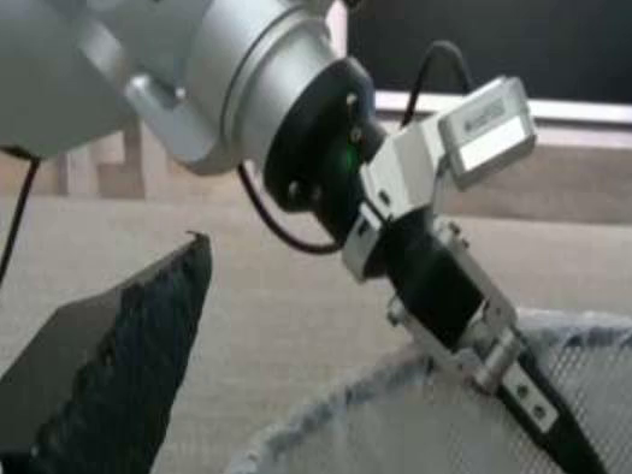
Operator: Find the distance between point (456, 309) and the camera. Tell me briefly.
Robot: Point (456, 309) sits 251mm from the camera.
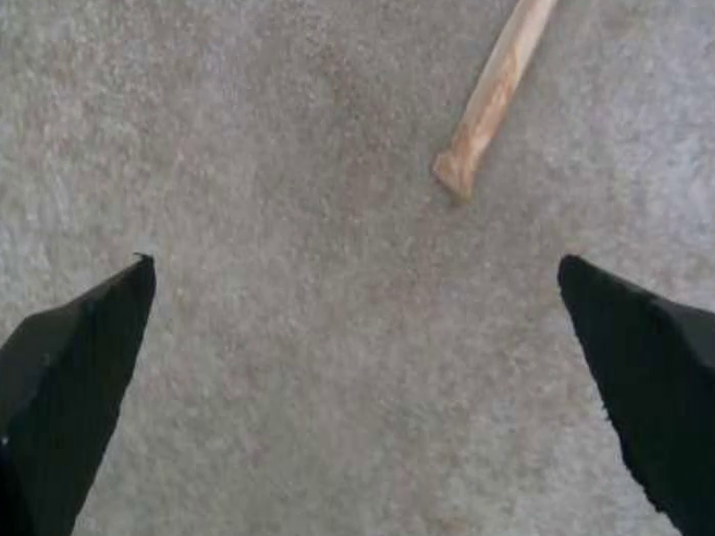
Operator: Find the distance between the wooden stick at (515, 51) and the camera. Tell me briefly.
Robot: The wooden stick at (515, 51) sits 265mm from the camera.
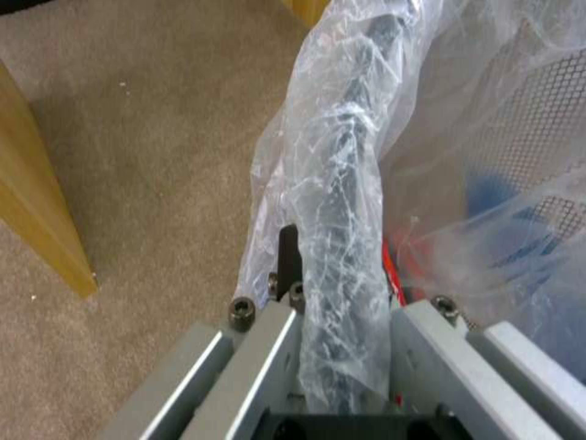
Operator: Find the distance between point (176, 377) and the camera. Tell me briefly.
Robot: Point (176, 377) sits 73mm from the camera.
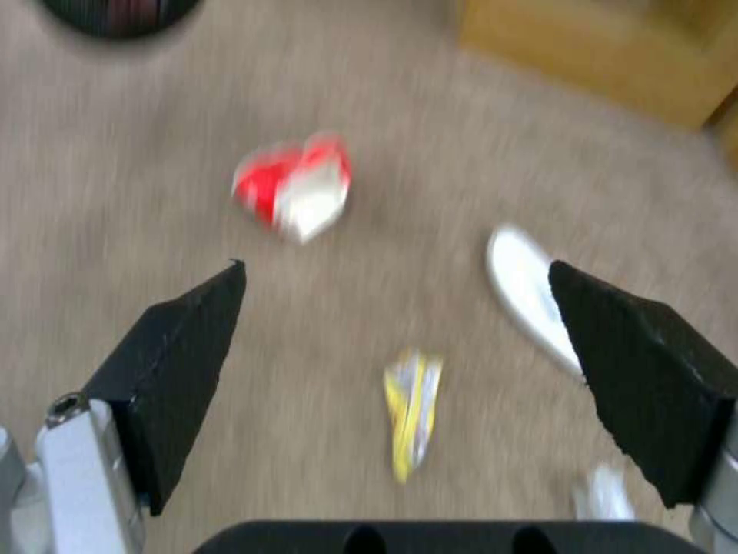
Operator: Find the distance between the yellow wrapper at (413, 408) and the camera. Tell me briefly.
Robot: The yellow wrapper at (413, 408) sits 414mm from the camera.
